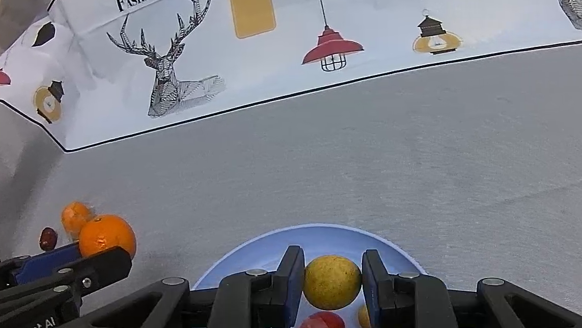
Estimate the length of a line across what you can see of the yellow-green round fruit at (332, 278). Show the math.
Physical size ≈ 1.9 cm
Opposite edges: (332, 255), (332, 310)
Size in pixels = 310 − 255 = 55 px
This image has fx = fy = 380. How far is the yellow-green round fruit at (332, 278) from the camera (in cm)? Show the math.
Distance = focal length × physical size / size in pixels = 380 × 1.9 / 55 = 13.1 cm
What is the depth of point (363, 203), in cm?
32.1
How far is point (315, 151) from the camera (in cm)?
38.1
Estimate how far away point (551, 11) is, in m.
0.442
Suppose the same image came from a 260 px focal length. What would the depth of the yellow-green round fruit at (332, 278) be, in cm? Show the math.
Distance = focal length × physical size / size in pixels = 260 × 1.9 / 55 = 9.0 cm
